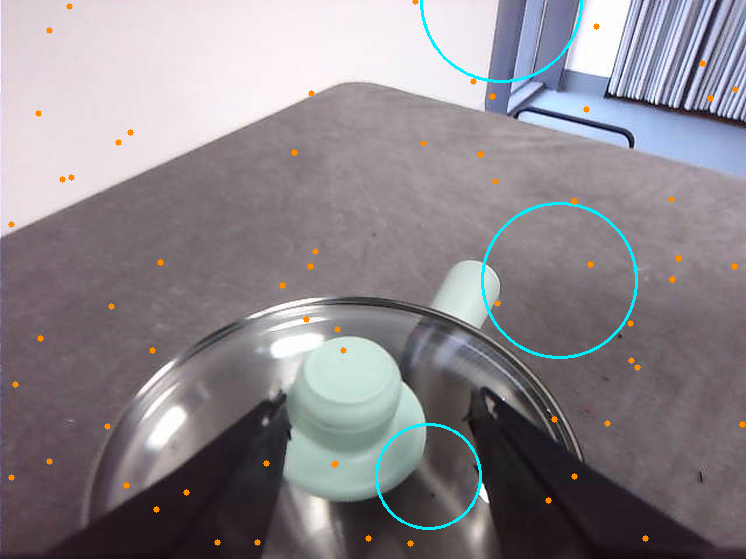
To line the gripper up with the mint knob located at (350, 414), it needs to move one centimetre to the left.
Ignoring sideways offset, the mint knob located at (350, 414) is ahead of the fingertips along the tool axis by two centimetres.
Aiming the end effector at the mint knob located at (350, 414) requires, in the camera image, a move down.
